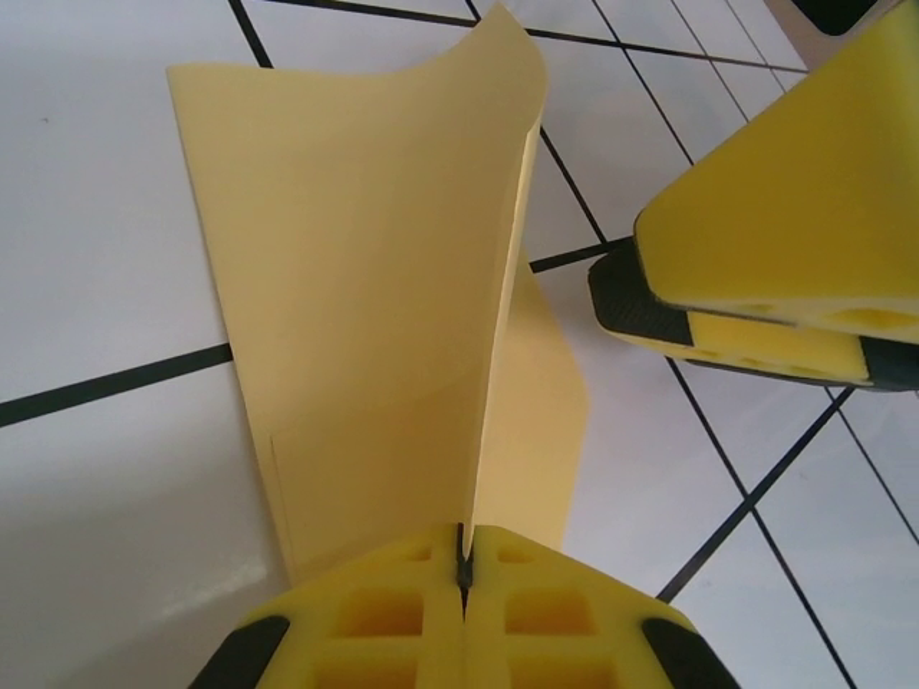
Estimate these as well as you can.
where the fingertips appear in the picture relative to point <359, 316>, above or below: below
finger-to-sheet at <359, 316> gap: 2.5 in
